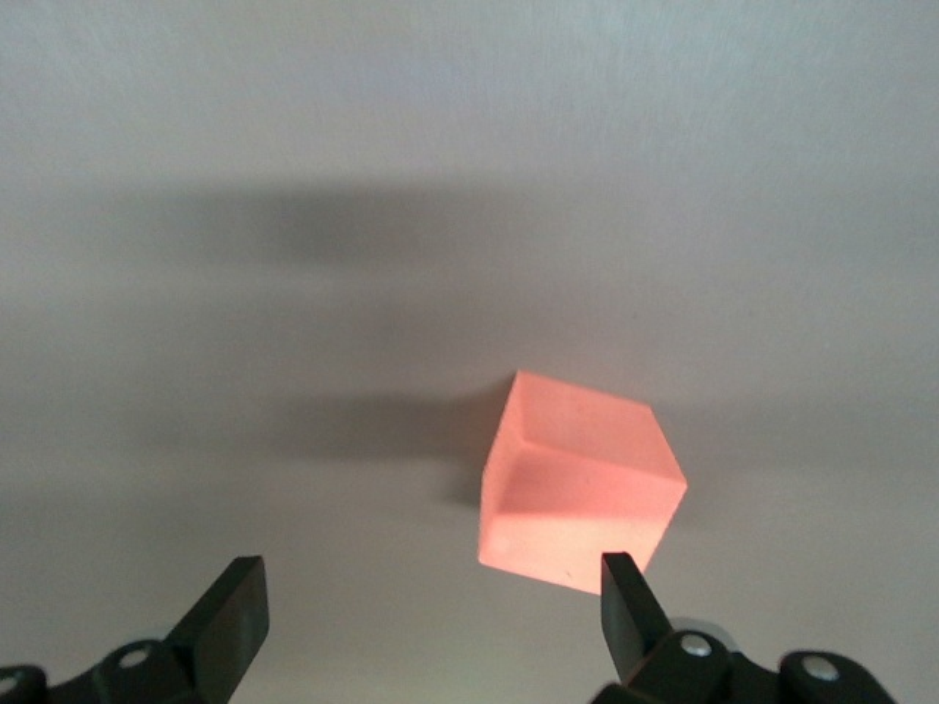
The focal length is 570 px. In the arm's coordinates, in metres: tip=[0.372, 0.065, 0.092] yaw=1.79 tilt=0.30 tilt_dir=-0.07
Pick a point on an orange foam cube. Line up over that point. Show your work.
Orange foam cube: at (581, 490)
Going straight down, the gripper lands at: (465, 404)
Offset right in the image: about 0.046 m
Offset up in the image: about -0.002 m
Image right, in the arm's axes = (cos(yaw), sin(yaw)) = (cos(1.79), sin(1.79)) = (-0.217, 0.976)
Image up, in the arm's axes = (-sin(yaw), cos(yaw)) = (-0.976, -0.217)
Move = offset right * image right + offset up * image up = 0.046 * (-0.217, 0.976) + (-0.002) * (-0.976, -0.217) = (-0.008, 0.045) m
New position = tip + move = (0.372, 0.065) + (-0.008, 0.045) = (0.364, 0.110) m
Length of the move = sqrt((-0.008)^2 + 0.045^2) = 0.046 m
Already lined up (within 0.02 m)? 0.046 >= 0.02, so no
